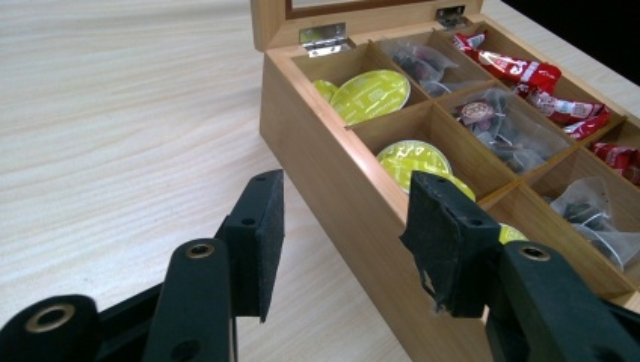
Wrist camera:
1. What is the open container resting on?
A pale wood-grain surface
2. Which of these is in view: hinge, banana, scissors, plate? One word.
Hinge
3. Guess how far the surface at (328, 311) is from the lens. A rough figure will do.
190 mm
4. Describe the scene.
An open wooden box divided into compartments sits on a pale wood-grain surface. Its compartments hold round yellow-green items, clear packets with dark contents and red wrapped packets. Two black gripper fingers reach in from the bottom of the view, with one over the side of the box.
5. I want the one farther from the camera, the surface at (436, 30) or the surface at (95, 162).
The surface at (436, 30)
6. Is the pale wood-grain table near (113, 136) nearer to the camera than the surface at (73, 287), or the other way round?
The surface at (73, 287)
